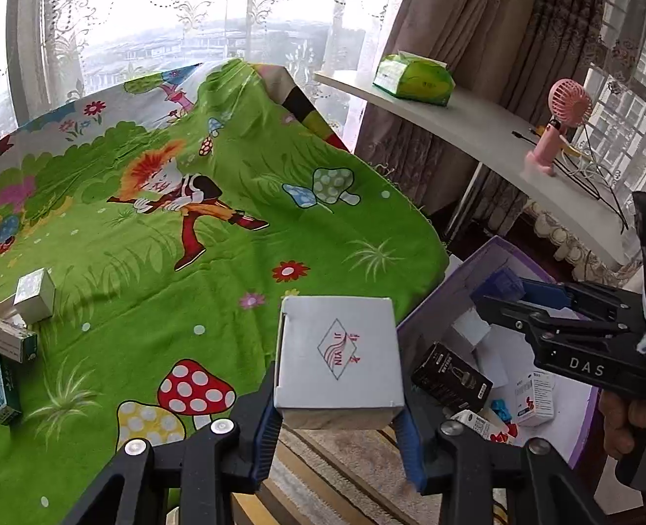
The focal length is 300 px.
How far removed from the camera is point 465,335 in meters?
0.312

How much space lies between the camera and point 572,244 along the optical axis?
114.5 cm

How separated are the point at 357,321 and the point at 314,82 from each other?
2.318 ft

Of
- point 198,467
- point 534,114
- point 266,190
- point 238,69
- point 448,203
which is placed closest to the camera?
point 198,467

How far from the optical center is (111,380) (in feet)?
0.636

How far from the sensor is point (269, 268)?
30.0cm

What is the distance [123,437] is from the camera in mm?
164

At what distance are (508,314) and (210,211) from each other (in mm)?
331

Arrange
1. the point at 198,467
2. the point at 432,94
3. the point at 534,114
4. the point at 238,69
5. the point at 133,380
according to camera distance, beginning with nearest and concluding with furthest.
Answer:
1. the point at 198,467
2. the point at 133,380
3. the point at 238,69
4. the point at 432,94
5. the point at 534,114

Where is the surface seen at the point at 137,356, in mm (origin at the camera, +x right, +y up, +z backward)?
(-160, -76, -214)

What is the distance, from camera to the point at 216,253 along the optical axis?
305 mm

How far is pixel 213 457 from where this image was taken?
6.1 centimetres

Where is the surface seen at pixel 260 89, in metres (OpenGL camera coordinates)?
(-0.089, 0.243, -0.368)

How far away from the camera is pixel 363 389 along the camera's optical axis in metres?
0.086

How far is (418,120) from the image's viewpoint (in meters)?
0.448

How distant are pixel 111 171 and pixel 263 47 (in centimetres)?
44.1

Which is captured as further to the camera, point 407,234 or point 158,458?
point 407,234

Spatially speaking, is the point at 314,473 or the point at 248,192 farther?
the point at 248,192

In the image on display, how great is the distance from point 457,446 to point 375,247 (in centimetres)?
28.1

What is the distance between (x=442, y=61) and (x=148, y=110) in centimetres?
87.1

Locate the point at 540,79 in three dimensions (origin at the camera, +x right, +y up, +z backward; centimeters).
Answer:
(87.8, 79.4, -84.0)

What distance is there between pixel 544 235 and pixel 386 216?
57.03 inches

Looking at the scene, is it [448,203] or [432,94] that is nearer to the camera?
[432,94]
